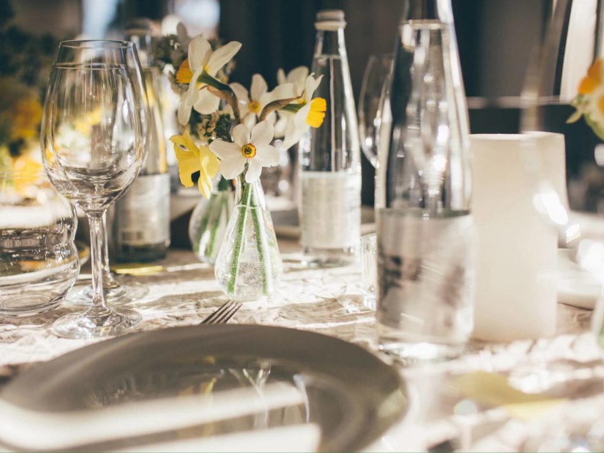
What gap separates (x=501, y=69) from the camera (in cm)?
241

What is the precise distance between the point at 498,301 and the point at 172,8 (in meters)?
4.98

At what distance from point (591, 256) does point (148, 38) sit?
0.84m

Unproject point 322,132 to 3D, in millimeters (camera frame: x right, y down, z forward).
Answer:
(33, -152, 994)

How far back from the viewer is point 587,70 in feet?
1.39

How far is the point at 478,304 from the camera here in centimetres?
61

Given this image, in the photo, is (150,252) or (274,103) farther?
(150,252)

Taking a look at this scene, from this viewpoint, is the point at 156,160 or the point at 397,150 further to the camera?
the point at 156,160

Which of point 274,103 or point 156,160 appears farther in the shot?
point 156,160

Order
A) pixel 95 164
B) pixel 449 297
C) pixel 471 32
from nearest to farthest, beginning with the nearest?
pixel 449 297 → pixel 95 164 → pixel 471 32

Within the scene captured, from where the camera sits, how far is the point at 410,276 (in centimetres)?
53

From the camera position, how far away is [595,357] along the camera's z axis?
56cm

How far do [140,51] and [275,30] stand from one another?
244cm

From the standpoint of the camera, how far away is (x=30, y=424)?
0.42 m

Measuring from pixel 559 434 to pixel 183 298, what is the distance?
0.48m

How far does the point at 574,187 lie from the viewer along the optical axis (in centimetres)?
43

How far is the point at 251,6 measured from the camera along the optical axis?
348 centimetres

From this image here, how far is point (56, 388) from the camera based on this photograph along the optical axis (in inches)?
18.6

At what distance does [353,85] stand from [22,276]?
2.31 meters

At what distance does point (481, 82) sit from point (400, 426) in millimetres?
2301

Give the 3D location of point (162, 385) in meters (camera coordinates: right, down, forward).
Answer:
(-0.11, 0.13, 0.50)

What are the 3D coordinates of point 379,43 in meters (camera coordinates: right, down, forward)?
(0.33, -0.78, 2.62)

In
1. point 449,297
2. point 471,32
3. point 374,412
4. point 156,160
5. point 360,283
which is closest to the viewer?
point 374,412
